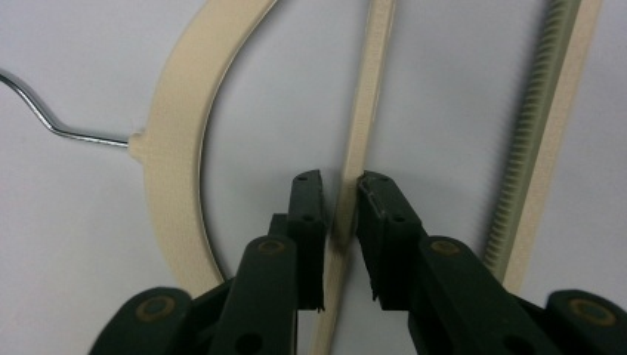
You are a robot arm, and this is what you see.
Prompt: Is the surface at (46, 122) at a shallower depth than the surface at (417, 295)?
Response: no

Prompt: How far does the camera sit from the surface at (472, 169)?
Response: 105mm

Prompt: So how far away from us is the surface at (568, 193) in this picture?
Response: 104mm

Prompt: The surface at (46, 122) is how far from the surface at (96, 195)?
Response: 30mm

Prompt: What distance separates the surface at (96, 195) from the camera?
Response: 113mm

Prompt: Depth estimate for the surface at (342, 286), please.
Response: 113mm

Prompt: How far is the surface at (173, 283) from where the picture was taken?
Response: 116mm

